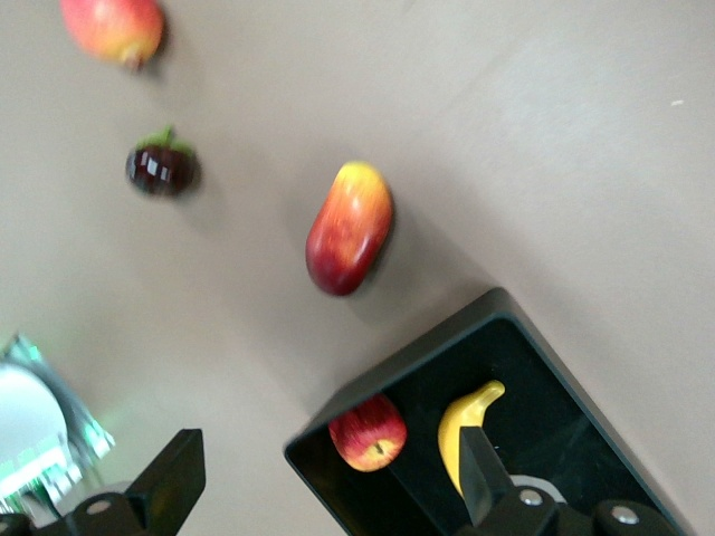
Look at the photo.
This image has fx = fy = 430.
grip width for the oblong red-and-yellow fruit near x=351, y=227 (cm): 6
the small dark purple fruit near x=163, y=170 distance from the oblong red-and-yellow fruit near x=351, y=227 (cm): 20
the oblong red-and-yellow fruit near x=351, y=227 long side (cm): 11
